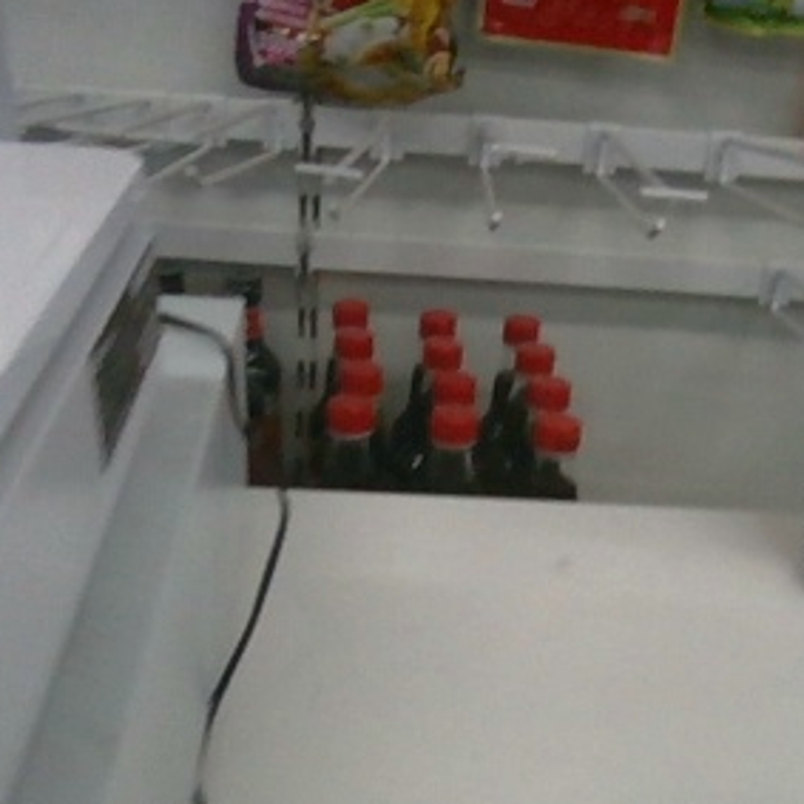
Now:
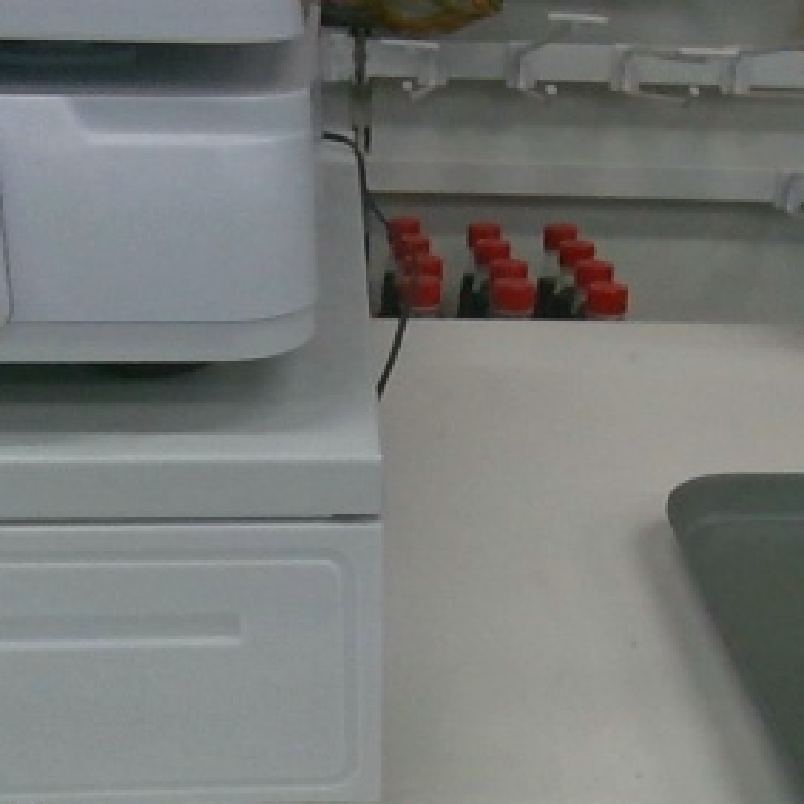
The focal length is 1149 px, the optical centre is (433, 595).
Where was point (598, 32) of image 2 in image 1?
[571, 110]
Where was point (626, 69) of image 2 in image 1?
[601, 152]
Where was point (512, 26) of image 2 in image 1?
[475, 100]
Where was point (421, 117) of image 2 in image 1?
[374, 190]
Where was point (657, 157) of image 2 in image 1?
[633, 244]
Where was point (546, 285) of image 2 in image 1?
[503, 384]
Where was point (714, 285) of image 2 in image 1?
[691, 379]
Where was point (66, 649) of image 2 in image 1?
out of view
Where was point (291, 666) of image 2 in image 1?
out of view
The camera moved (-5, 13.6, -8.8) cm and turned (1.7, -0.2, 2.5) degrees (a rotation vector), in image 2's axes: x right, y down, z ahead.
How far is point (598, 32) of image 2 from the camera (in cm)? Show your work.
In image 1: (571, 110)
Lens distortion: small
Corrected for the turn = (571, 110) rotated by (-1.7, 0.2, -2.5) degrees = (553, 144)
Shift in y = 144 − 32 = 112 px
Pixels from centre = 144 − 595 = -451 px
Depth = (focal length × move down − pixels from centre × move ahead) ÷ shift = (1149 × 13.6 − (-451) × (-8.8)) ÷ 112 = (15626.4 − 3968.8) ÷ 112 = 11657.6 ÷ 112 = 104.1 cm
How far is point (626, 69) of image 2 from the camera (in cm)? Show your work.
In image 1: (601, 152)
Lens distortion: small
Corrected for the turn = (601, 152) rotated by (-1.7, 0.2, -2.5) degrees = (585, 184)
Shift in y = 184 − 69 = 115 px
Pixels from centre = 184 − 595 = -411 px
Depth = (focal length × move down − pixels from centre × move ahead) ÷ shift = (1149 × 13.6 − (-411) × (-8.8)) ÷ 115 = (15626.4 − 3616.8) ÷ 115 = 12009.6 ÷ 115 = 104.4 cm
